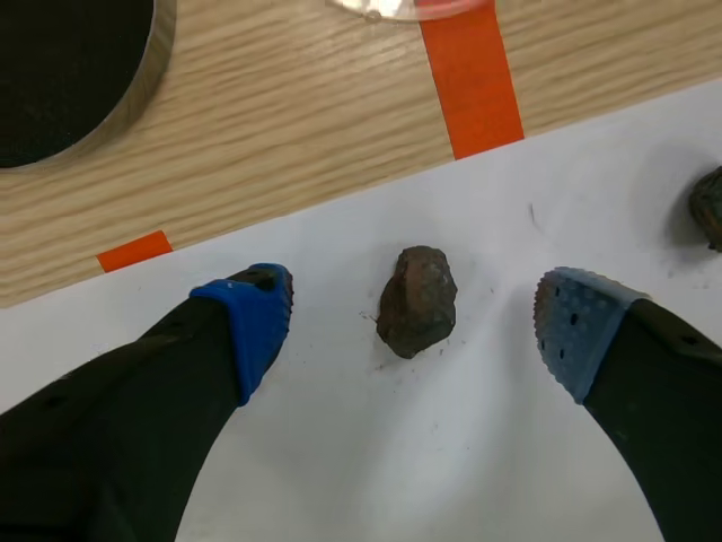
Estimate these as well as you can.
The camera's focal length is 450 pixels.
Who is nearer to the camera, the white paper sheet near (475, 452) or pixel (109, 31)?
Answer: Pixel (109, 31).
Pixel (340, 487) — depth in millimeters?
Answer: 138 mm.
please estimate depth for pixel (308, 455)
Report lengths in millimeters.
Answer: 136 mm.
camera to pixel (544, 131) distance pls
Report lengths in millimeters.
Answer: 121 mm.
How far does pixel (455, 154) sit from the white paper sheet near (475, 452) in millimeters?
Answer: 91 mm.
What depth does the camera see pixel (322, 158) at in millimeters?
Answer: 119 mm.
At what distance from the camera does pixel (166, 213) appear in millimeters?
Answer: 119 mm.
